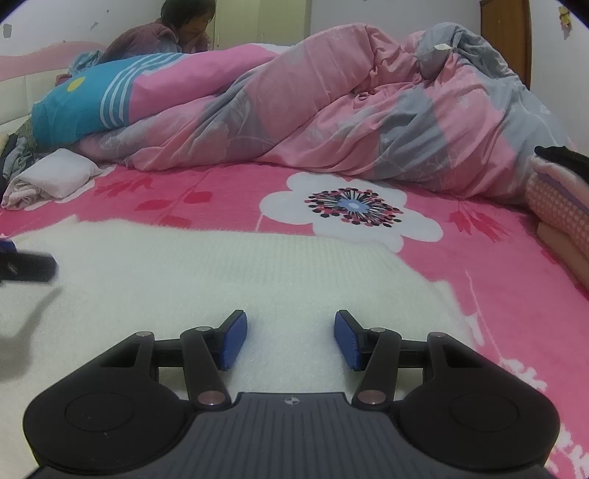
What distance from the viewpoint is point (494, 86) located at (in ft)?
1.358

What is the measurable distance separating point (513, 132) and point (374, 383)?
0.596 meters

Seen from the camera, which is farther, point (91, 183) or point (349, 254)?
point (91, 183)

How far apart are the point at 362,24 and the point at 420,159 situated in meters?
0.362

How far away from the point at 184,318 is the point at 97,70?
766mm

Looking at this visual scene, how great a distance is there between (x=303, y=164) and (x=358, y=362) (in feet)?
1.385

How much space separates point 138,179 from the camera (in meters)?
0.455

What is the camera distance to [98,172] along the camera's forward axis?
0.483 metres

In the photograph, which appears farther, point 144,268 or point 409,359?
point 144,268

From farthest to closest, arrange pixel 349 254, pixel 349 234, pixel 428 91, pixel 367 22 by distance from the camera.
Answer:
pixel 367 22 → pixel 428 91 → pixel 349 234 → pixel 349 254

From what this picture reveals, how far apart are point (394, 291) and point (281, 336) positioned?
0.072 metres

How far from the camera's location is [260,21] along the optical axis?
61.11 inches

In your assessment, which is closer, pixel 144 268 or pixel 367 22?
pixel 144 268

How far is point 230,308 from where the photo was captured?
5.58 inches

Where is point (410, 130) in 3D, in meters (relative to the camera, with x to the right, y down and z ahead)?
(0.195, -0.201, 0.391)

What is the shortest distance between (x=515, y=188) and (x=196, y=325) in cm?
57.4

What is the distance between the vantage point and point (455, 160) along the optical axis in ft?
1.273

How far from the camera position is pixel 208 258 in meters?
0.180

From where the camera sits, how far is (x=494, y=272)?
24.2cm

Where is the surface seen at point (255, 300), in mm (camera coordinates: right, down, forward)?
(-20, 26, 149)

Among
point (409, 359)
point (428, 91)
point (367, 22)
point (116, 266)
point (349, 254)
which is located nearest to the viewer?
point (409, 359)

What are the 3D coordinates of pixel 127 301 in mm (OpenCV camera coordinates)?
(-94, 28, 135)

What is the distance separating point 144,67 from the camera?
480mm
